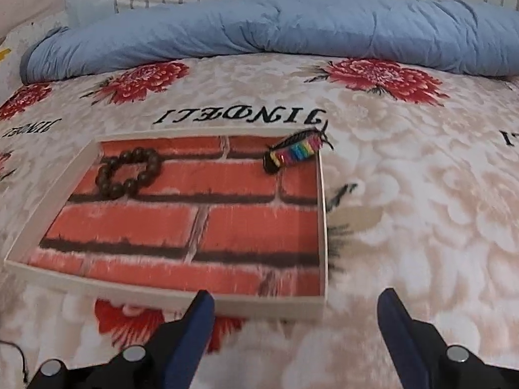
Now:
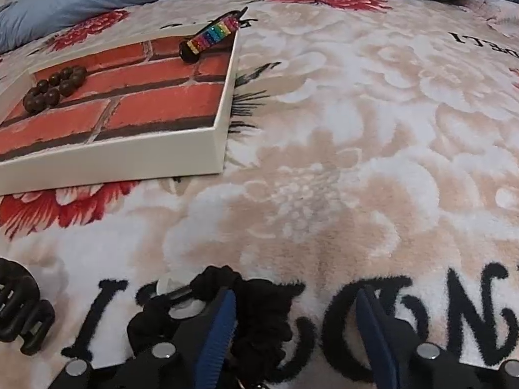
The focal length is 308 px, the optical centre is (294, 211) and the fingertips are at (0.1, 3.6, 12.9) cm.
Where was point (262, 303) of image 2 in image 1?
out of view
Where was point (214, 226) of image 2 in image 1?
[320, 369]
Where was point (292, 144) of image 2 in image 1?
[375, 293]
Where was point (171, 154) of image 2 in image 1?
[285, 309]
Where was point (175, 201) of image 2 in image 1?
[284, 342]
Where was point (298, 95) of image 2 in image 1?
[377, 234]
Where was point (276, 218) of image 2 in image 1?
[365, 364]
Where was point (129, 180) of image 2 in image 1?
[239, 318]
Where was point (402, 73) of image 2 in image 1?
[463, 205]
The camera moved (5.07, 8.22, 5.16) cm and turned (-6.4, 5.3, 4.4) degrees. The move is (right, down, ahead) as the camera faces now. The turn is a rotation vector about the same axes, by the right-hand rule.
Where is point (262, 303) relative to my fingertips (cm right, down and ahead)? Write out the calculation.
Match in image 1: out of view, so can't triangulate
Estimated depth ≈ 12.3 cm
Right of the camera = (x - centre x) · depth / focal length = (262 - 294) · 12.3 / 308 = -1.3 cm
Down from the camera = (y - centre y) · depth / focal length = (303 - 211) · 12.3 / 308 = 3.7 cm
From the fingertips = (right, down, depth) - fingertips = (-1.3, 3.7, 12.3) - (0.1, 3.6, 12.9) = (-1.4, 0.1, -0.6) cm
Would the fingertips close on that exact spot? yes
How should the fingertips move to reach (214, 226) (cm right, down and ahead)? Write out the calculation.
Match in image 1: (320, 369)
Lens distortion: too large to triangulate
Estimated depth ≈ 16.3 cm
Right of the camera ≈ -4.4 cm
Down from the camera ≈ 0.8 cm
From the fingertips = (right, down, depth) - fingertips = (-4.4, 0.8, 16.3) - (0.1, 3.6, 12.9) = (-4.5, -2.8, 3.4) cm
Would the fingertips close on that exact spot? no
